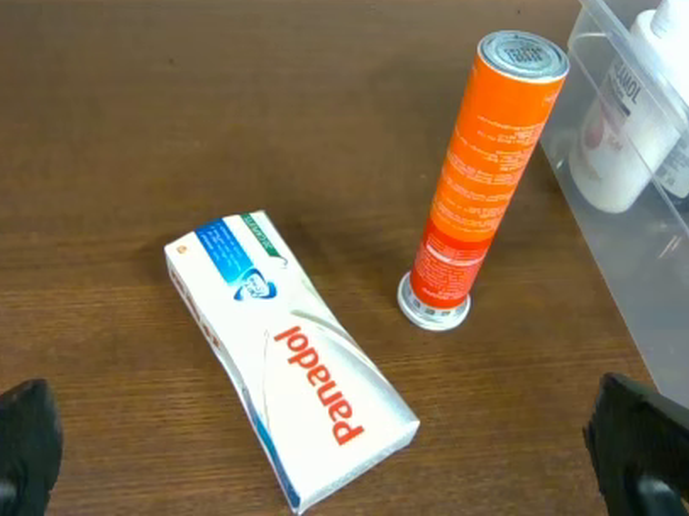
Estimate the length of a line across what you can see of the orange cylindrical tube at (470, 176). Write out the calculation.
Physical span: about 2.6 cm
Edge pixels: (443, 166), (512, 194)
Span in pixels = sqrt((512 - 443)^2 + (194 - 166)^2) = 74 px
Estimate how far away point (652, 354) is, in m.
0.255
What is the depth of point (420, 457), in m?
0.218
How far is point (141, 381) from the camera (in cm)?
23.1
